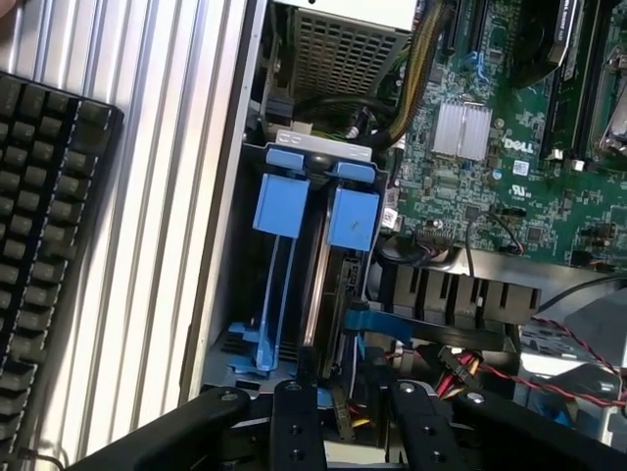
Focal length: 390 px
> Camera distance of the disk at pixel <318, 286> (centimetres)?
Around 18.6 centimeters
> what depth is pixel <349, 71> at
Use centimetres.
Around 21.5 centimeters
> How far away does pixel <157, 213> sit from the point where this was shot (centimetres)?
Around 32.9 centimeters
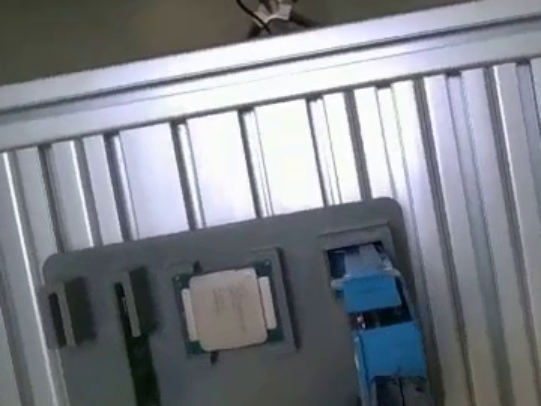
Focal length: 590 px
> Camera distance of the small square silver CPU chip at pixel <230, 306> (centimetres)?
Around 32.3 centimeters
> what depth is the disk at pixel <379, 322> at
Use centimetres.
Around 17.8 centimeters
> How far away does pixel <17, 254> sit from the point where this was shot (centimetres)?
Around 36.3 centimeters
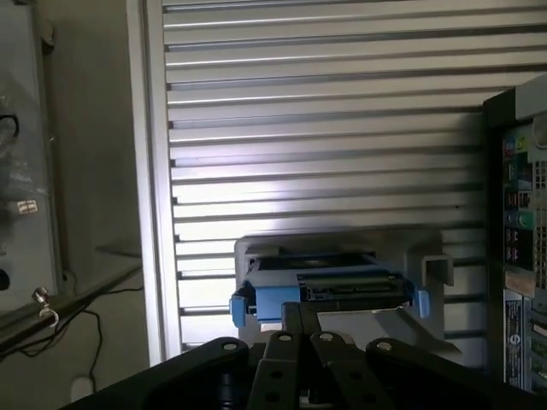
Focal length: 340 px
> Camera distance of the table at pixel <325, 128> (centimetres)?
Around 34.9 centimeters
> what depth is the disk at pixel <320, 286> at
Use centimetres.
Around 20.6 centimeters
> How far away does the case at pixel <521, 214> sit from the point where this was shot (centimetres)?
Around 30.6 centimeters
